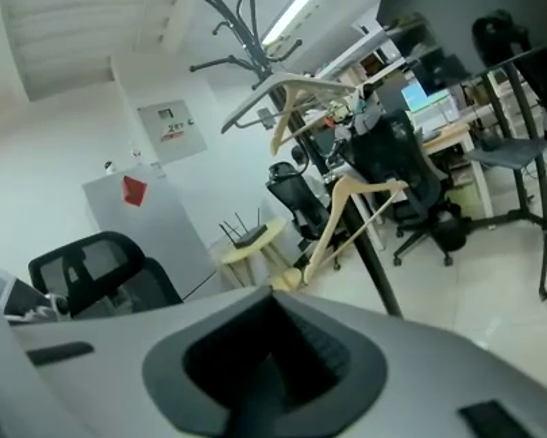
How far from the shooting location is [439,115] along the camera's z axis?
1.16 metres

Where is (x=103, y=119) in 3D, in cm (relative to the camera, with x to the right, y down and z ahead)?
(-157.4, -83.7, 137.7)

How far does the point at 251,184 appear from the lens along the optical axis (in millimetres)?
2098

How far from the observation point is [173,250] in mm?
1192

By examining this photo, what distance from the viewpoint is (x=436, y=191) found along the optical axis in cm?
103.7

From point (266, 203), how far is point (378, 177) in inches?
47.68

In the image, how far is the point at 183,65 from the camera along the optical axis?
69.12 inches

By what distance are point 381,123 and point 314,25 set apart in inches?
104.24

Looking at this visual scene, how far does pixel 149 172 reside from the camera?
1154mm

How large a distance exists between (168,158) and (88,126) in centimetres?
83.7

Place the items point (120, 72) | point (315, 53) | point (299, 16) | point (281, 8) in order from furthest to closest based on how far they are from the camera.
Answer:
point (315, 53) → point (299, 16) → point (281, 8) → point (120, 72)

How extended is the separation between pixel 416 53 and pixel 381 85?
0.84 metres

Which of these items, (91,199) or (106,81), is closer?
(91,199)

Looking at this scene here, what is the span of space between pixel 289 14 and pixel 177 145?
1822 millimetres

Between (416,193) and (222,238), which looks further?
(222,238)

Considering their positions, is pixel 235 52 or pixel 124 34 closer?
pixel 124 34

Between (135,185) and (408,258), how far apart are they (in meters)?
1.97

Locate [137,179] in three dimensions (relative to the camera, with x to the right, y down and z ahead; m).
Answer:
(-0.839, -0.217, 1.091)

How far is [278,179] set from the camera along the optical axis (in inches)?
70.32

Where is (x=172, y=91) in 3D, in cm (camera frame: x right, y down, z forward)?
(-103.3, -124.6, 164.7)

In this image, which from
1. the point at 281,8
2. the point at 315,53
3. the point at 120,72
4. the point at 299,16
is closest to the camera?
the point at 120,72

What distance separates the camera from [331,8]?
1.90m

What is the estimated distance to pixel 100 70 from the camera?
1.39m
